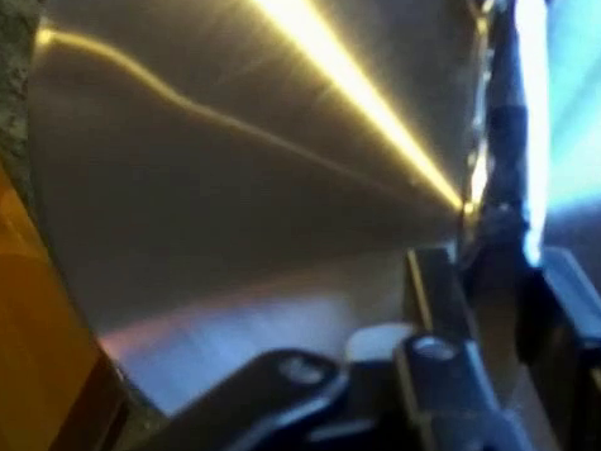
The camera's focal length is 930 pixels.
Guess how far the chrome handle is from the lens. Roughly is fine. The chrome handle sits about 16 centimeters away.
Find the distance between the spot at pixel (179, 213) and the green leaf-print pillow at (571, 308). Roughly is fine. I can't find the green leaf-print pillow in this picture.
